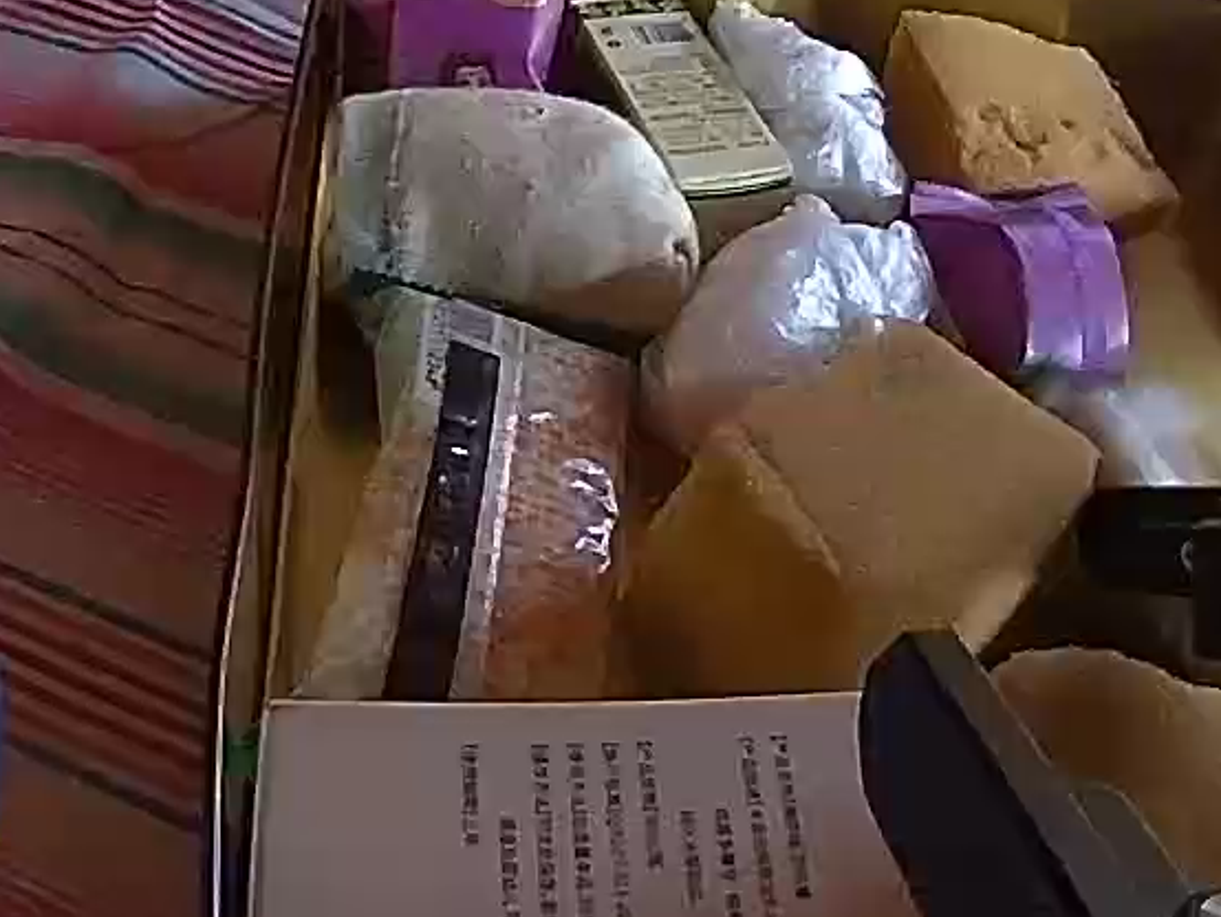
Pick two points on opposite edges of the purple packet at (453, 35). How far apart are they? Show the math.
True size ≈ 4.7 cm
Edges: (366, 47), (560, 21)
Size in pixels = √((560 − 366)² + (47 − 21)²) = 196 px
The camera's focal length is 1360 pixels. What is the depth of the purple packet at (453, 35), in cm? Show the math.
Depth = focal length × true size / size in pixels = 1360 × 4.7 / 196 = 32.6 cm
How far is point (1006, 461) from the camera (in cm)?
21.3
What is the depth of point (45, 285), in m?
0.292
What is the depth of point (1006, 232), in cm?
26.8
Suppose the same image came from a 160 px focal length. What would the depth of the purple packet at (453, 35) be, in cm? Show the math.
Depth = focal length × true size / size in pixels = 160 × 4.7 / 196 = 3.8 cm
